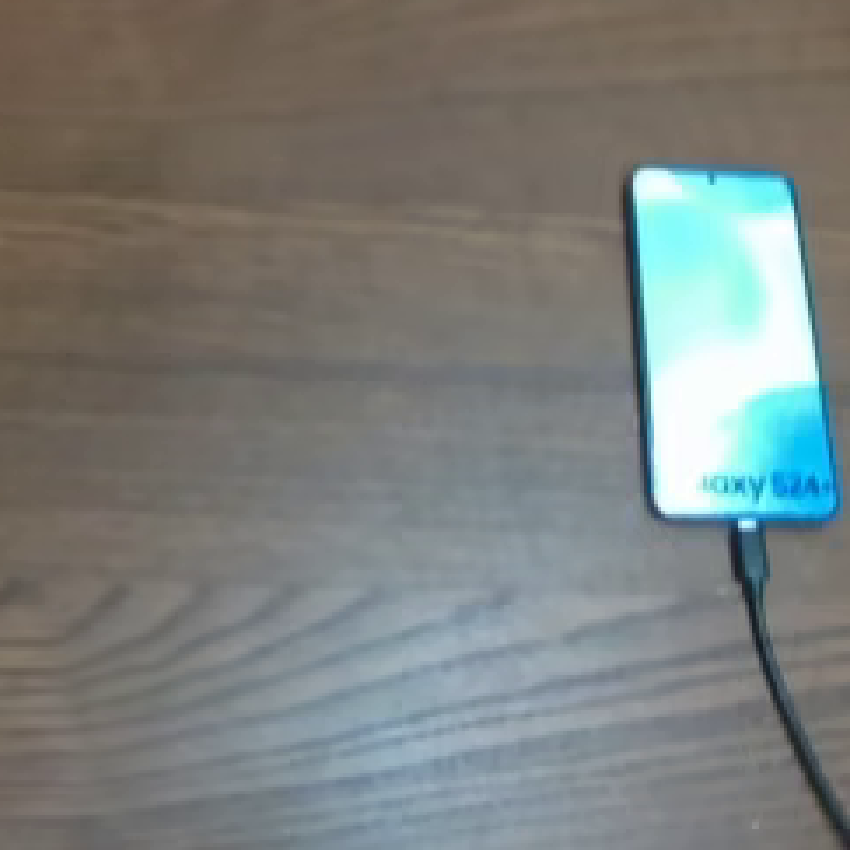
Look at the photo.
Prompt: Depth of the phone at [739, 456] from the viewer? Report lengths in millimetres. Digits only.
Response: 448

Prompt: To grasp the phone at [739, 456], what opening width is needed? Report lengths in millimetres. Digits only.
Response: 76

